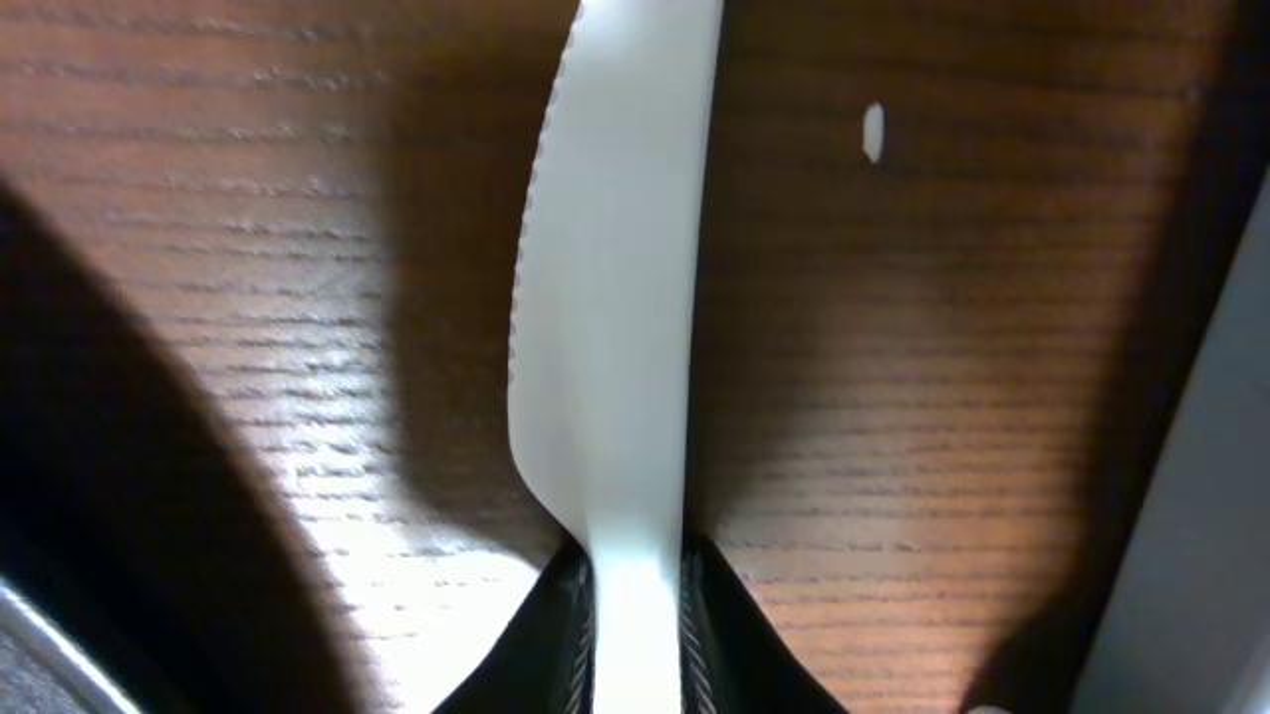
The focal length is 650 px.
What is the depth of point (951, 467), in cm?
9.6
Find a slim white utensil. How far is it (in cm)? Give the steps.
Location: (606, 268)
Edge pixels: (512, 348), (686, 358)
Size in pixels = sqrt((686 - 512)^2 + (358 - 348)^2) = 174 px
Actual size: about 2.3 cm
Depth = focal length * actual size / size in pixels = 650 * 2.3 / 174 = 8.6 cm
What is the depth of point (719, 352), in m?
0.086
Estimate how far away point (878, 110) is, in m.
0.077
